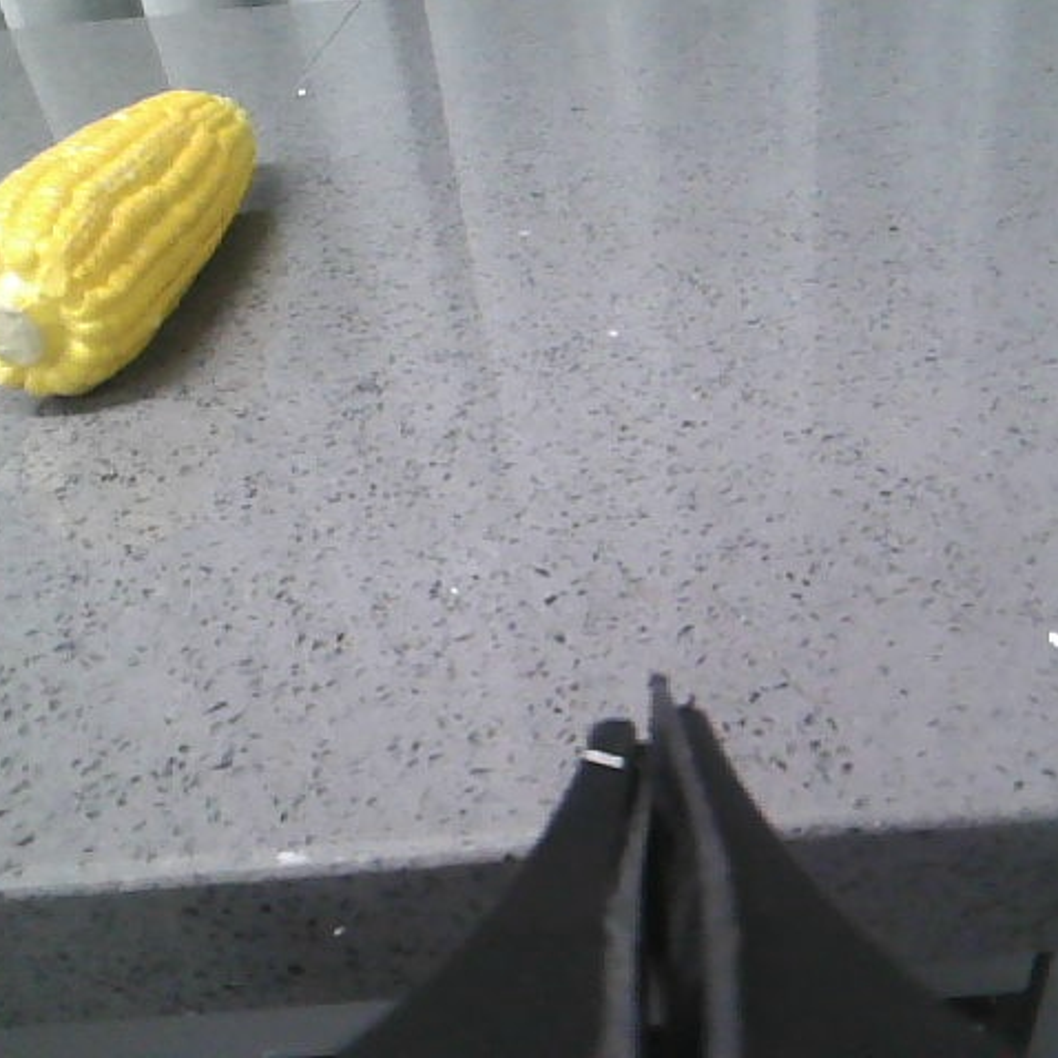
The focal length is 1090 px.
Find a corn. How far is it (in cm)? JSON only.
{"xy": [58, 271], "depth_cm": 26.3}
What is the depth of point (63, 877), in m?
0.167
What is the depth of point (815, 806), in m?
0.167
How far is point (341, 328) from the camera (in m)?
0.312
